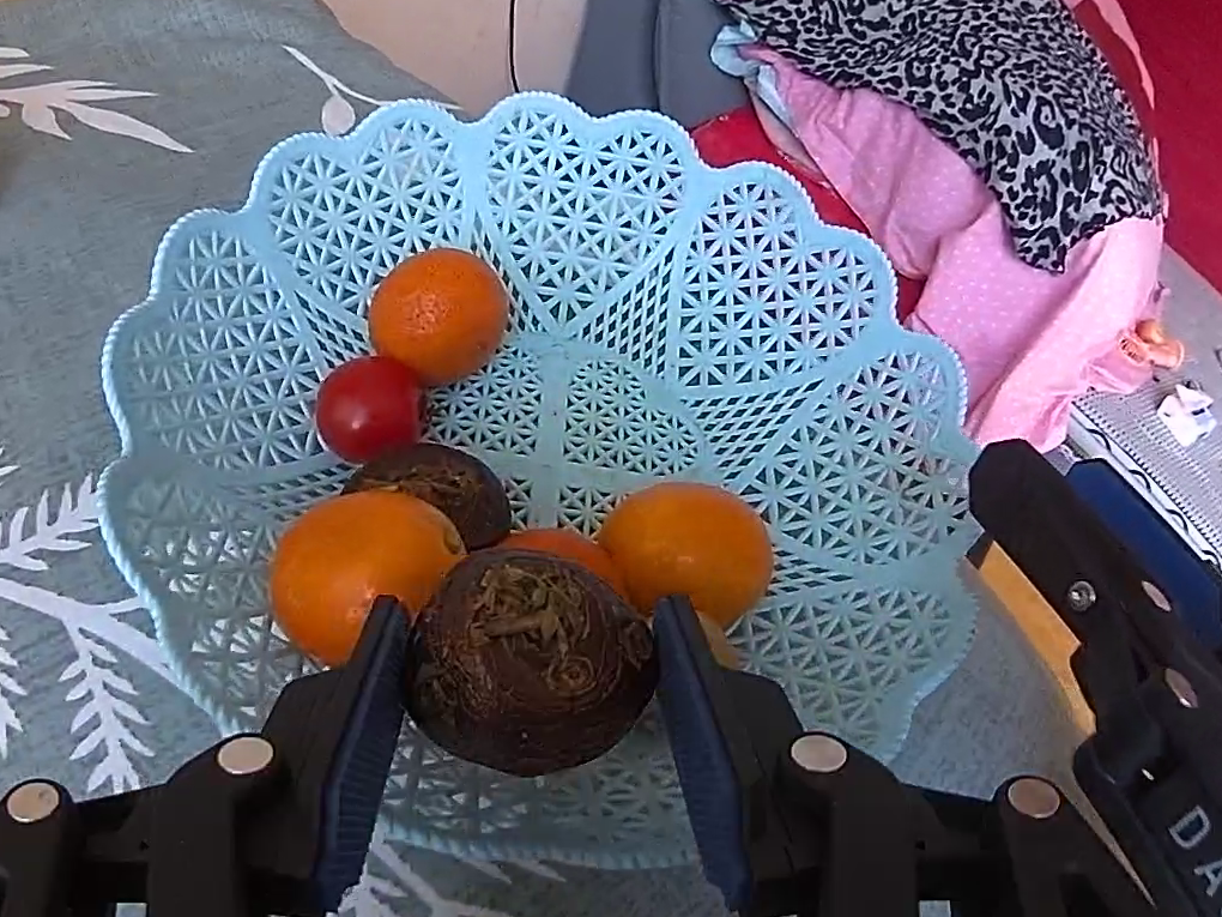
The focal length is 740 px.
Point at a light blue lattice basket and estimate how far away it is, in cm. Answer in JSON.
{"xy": [702, 330], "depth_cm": 23.4}
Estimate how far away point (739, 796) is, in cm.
7.1
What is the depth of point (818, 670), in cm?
15.5
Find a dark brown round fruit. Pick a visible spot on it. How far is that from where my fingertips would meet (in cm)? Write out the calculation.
Where the fingertips would meet: pixel (529, 619), depth ≈ 13.1 cm
Dark brown round fruit: pixel (536, 670), depth ≈ 10.3 cm
Ahead = object depth − fingertip depth = 10.3 − 13.1 = -2.8 cm
Right of the fingertips ≈ 0.1 cm
Down from the fingertips ≈ 0.0 cm
Distance = √(ahead² + right² + down²) = √((-2.8)² + 0.1² + 0.0²) = 2.8 cm
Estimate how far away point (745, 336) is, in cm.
22.8
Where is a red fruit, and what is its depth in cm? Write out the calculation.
Location: (369, 410)
Edges: (317, 427), (419, 386)
Size in the image = √((419 − 317)² + (427 − 386)²) = 110 px
Physical size ≈ 2.9 cm
Distance = focal length × physical size ÷ size in the image = 740 × 2.9 ÷ 110 = 19.5 cm
